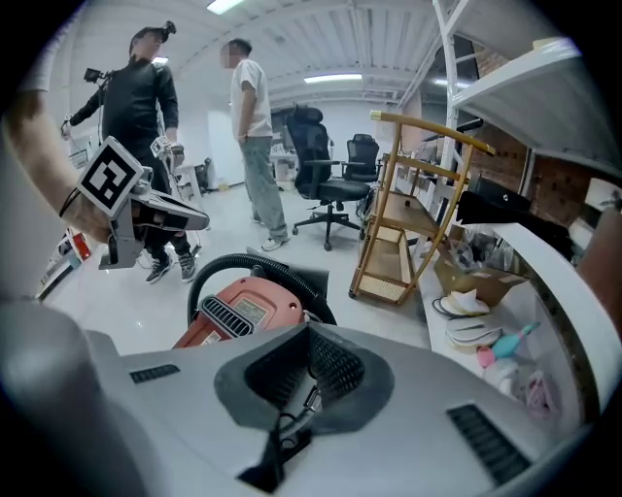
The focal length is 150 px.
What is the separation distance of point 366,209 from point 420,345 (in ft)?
4.30

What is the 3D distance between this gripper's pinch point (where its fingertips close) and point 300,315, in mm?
131

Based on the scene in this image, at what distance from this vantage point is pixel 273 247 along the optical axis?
1.16 meters

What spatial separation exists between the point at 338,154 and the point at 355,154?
2.04 m

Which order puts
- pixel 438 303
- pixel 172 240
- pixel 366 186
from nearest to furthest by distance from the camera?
pixel 438 303 → pixel 172 240 → pixel 366 186

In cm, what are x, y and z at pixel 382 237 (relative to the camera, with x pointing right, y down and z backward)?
(62.1, -12.9, -117.2)

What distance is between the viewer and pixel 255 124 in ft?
2.51

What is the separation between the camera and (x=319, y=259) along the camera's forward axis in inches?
41.55

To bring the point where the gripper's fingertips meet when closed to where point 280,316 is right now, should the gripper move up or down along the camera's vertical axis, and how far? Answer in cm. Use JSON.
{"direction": "down", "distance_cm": 4.8}

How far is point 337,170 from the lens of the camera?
153.51 inches

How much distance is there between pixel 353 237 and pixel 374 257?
36.0 cm

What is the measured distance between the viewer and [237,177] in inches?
162.70

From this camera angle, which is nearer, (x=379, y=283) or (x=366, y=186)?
(x=379, y=283)

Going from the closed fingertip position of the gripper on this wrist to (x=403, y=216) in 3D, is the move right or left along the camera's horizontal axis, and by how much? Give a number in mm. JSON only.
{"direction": "right", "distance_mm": 398}

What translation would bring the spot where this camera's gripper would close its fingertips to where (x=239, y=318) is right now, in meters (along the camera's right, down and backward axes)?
(-0.085, 0.035, -0.068)

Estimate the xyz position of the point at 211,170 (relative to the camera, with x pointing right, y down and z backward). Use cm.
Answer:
(-283.3, -238.1, -346.7)

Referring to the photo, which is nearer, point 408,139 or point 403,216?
point 403,216

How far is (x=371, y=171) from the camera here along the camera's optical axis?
7.568 ft

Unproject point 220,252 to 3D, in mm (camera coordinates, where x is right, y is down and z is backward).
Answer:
(-762, 3, -1145)

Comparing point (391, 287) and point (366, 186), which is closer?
point (391, 287)

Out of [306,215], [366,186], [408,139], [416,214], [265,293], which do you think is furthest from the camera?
[408,139]

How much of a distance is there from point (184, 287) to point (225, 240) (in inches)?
25.06

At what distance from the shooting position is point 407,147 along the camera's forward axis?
2.58 m

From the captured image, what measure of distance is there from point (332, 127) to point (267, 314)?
16.878 feet

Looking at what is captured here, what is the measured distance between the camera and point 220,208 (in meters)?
2.27

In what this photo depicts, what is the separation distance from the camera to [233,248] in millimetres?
1205

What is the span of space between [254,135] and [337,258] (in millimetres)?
1041
